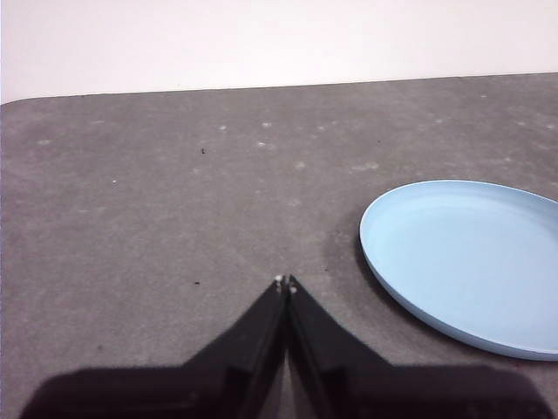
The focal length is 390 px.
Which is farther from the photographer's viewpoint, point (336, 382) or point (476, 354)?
point (476, 354)

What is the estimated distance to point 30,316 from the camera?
271mm

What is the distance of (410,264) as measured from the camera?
1.030ft

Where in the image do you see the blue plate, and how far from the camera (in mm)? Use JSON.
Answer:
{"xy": [467, 262], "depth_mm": 316}

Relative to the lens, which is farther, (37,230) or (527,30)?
(527,30)

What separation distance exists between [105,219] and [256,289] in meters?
0.172

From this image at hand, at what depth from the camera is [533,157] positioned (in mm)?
495

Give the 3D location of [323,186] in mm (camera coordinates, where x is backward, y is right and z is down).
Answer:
(-429, 42, -26)

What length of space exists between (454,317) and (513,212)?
15.4cm

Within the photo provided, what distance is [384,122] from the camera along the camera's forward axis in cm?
59.6

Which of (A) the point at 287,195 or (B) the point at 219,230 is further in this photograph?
(A) the point at 287,195

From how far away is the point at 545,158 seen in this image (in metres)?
0.493

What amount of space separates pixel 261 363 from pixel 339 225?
0.947 ft

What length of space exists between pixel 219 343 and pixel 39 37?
0.737 metres

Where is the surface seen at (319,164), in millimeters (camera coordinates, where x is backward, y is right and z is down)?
(-473, 41, -55)

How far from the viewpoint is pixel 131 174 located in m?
0.447

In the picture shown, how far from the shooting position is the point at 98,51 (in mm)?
666

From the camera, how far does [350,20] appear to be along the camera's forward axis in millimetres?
718
